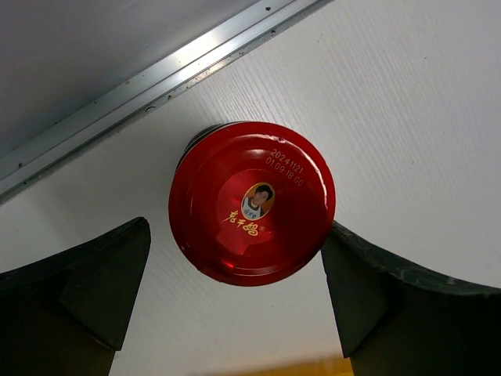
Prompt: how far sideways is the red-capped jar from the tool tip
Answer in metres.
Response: Right: 0.009 meters.

